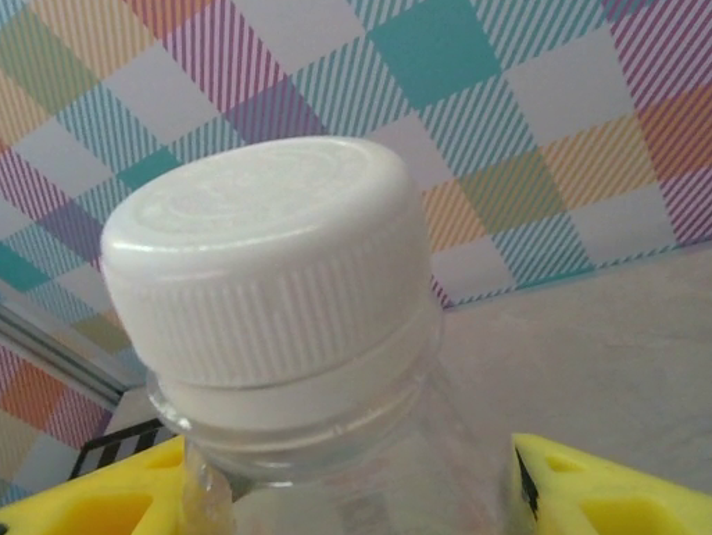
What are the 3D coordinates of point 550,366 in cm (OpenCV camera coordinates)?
(19.8, 10.0, 55.5)

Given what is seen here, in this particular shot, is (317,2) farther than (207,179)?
Yes

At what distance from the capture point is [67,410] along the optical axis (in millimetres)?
964

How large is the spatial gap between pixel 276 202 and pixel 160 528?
0.133 ft

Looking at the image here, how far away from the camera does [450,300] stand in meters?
0.702

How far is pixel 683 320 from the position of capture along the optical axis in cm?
50.9

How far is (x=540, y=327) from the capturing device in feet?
1.941

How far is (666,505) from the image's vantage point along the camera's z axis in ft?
0.224

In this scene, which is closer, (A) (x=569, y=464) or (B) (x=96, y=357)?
(A) (x=569, y=464)

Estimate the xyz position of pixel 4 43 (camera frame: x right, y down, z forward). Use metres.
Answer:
(-0.345, -0.220, 0.529)

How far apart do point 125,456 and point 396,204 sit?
845mm

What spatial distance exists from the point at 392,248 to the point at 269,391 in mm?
22

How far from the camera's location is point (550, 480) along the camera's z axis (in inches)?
2.88

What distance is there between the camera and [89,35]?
0.508 meters

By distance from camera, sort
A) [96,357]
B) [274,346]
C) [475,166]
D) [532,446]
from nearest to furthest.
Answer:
[274,346] → [532,446] → [475,166] → [96,357]

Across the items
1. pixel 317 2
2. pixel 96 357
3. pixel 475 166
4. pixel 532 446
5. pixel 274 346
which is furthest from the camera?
pixel 96 357

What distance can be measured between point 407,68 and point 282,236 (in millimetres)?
462

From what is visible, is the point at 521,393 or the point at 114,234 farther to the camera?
the point at 521,393

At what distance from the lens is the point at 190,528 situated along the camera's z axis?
0.069 meters

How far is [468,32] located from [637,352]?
0.332 m

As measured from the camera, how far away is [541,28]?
44.0cm

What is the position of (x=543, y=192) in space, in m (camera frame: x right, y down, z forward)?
(0.193, -0.077, 0.557)

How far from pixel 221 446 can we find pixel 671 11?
488 mm
